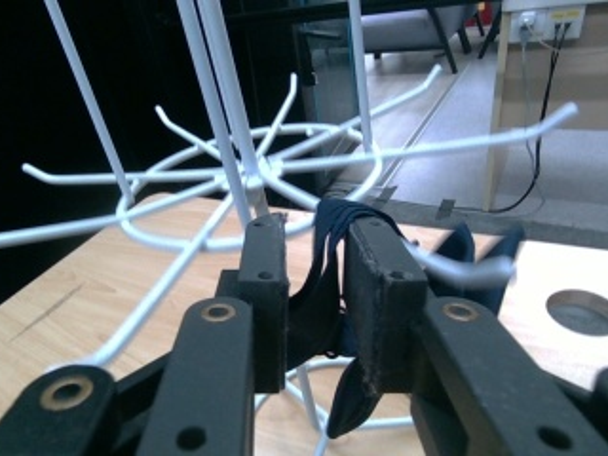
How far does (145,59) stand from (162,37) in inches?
3.49

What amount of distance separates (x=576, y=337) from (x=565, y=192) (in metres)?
1.475

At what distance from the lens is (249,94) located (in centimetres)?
130.9

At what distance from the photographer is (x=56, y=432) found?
0.048 m

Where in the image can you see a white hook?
(460, 272)

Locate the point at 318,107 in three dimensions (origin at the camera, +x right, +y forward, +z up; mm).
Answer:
(51, 1561, 455)

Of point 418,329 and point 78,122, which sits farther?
point 78,122

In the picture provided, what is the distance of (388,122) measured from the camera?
92.41 inches

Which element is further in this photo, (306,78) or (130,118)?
(306,78)

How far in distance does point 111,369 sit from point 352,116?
1810mm

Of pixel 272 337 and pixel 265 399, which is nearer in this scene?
pixel 272 337

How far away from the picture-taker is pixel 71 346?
0.378 meters

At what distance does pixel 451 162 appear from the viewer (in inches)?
73.06

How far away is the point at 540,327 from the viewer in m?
0.322

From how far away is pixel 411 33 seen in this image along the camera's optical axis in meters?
2.808

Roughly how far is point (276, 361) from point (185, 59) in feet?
4.690

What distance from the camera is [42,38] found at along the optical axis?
98.8 centimetres

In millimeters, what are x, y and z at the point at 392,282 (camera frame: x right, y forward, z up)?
(16, 76, -10)
